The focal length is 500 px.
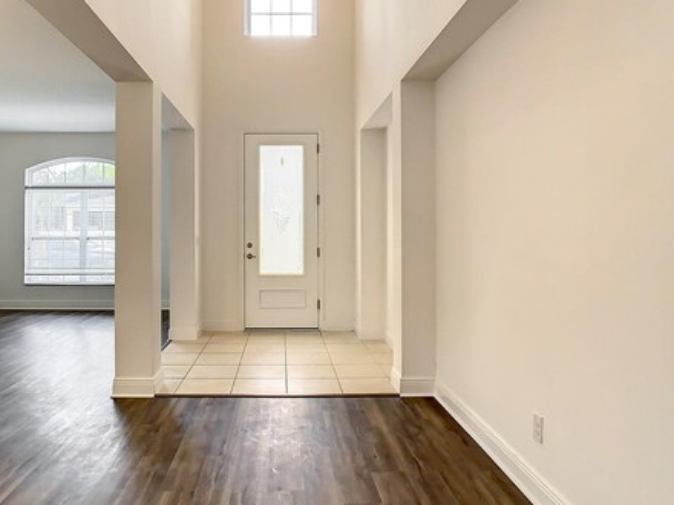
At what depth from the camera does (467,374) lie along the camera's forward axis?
3.16m

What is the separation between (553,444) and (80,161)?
24.6ft

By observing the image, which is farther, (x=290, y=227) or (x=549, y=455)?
(x=290, y=227)

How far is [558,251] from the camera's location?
218cm

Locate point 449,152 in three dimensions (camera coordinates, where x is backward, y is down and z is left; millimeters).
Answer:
(-3368, -666, -725)

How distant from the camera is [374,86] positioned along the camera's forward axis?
4.66 m

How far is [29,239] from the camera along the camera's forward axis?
7296 mm

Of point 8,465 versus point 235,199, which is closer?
point 8,465

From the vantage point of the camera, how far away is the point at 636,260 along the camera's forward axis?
1.73 metres

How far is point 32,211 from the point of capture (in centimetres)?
732

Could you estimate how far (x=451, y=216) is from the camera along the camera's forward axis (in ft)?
11.0

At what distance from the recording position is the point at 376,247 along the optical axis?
551 cm

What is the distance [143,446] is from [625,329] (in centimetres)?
239

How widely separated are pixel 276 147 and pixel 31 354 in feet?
11.2

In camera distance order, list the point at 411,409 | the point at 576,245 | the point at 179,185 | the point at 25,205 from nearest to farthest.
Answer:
the point at 576,245 → the point at 411,409 → the point at 179,185 → the point at 25,205

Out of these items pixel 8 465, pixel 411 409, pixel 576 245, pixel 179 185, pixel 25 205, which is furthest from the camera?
pixel 25 205

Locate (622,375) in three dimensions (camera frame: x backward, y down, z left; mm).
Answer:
(-1804, 409, -942)

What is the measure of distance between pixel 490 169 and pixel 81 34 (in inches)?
92.3

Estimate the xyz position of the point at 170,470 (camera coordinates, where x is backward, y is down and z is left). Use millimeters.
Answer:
(-2468, 1099, 845)

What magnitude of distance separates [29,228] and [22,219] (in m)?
0.18

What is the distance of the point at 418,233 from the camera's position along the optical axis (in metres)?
3.64

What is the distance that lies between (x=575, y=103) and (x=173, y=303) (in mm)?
4459

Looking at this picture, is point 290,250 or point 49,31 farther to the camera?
point 290,250
